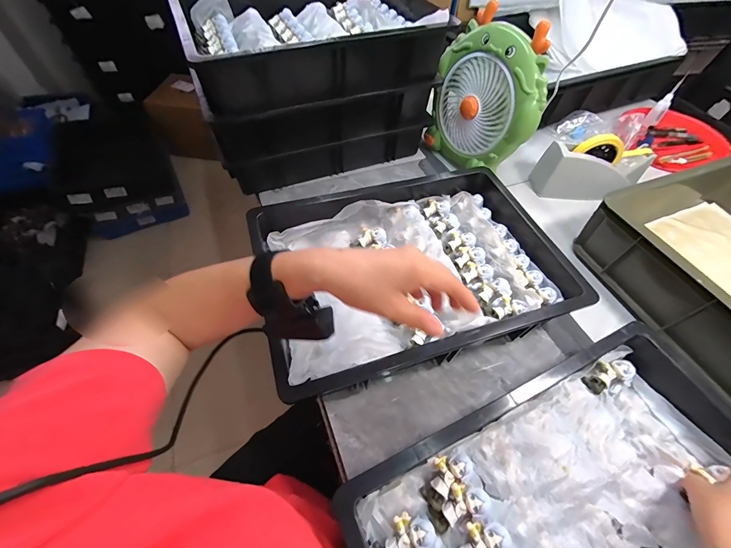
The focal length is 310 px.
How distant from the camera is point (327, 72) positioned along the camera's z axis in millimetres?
592

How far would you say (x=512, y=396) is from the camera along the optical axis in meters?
0.363

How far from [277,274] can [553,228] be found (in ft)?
1.954

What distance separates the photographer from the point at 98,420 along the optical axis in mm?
211

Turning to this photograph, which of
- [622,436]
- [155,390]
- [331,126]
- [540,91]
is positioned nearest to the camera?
[155,390]

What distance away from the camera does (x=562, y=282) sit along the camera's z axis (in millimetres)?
488

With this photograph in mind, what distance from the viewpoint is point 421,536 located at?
0.312 m

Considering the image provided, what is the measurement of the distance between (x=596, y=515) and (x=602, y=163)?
62.8cm

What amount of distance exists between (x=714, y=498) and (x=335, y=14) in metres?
0.980

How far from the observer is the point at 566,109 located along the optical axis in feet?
2.747

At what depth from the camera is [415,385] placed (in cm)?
44.9

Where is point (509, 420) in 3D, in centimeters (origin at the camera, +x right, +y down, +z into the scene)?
(17.6, 18.0, 38.5)

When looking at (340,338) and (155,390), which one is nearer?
(155,390)

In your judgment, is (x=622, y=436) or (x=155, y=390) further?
(x=622, y=436)

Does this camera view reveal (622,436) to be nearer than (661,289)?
Yes

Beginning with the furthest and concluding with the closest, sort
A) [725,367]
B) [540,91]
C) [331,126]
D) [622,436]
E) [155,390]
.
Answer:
[331,126] > [540,91] > [725,367] > [622,436] > [155,390]

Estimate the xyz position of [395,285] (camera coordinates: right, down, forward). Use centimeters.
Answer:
(2.4, 1.0, 25.5)

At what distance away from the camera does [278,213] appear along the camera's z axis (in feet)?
1.752

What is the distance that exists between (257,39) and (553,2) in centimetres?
89.0

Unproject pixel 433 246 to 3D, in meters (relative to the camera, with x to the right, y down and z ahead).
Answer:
(0.114, -0.045, 0.529)

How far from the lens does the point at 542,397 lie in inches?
15.71

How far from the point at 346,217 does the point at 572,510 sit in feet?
1.648

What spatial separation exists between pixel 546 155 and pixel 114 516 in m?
0.830
